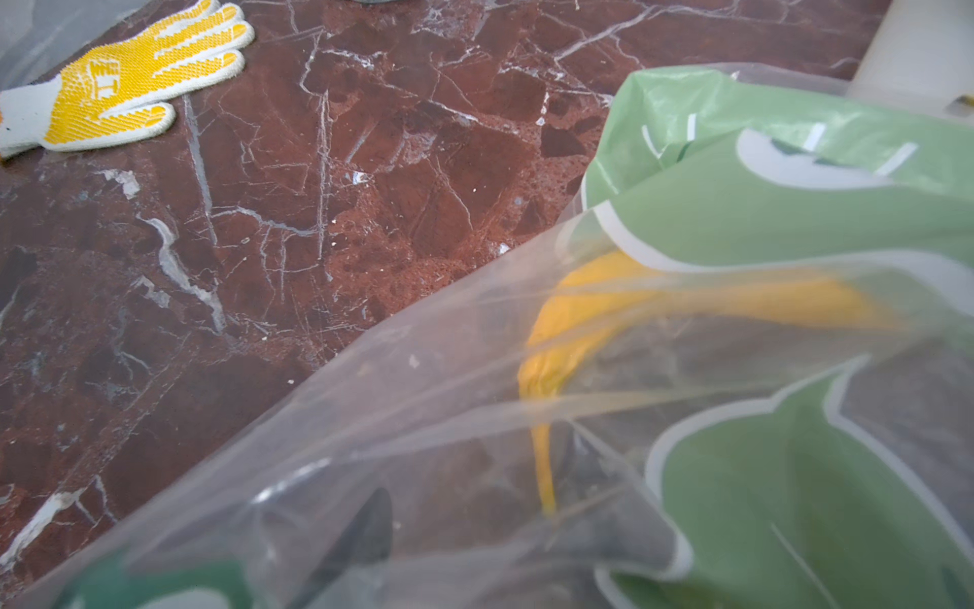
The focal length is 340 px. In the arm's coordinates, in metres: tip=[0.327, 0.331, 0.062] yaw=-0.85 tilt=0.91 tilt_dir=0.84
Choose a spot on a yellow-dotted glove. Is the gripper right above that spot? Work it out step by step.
Yellow-dotted glove: at (96, 108)
Going straight down, the gripper lands at: (497, 495)
Error right in the image ≈ -0.325 m
Error up in the image ≈ 0.262 m
Image right, in the arm's axes = (cos(yaw), sin(yaw)) = (cos(-0.85), sin(-0.85)) = (0.660, -0.751)
Image up, in the arm's axes = (-sin(yaw), cos(yaw)) = (0.751, 0.660)
Move = error right × image right + error up × image up = -0.325 × (0.660, -0.751) + 0.262 × (0.751, 0.660) = (-0.018, 0.417) m
Goal = tip + move = (0.327, 0.331) + (-0.018, 0.417) = (0.309, 0.748) m
Length of the move = √((-0.018)² + 0.417²) = 0.417 m
Lined up (within 0.02 m)? 0.417 ≥ 0.02, so no
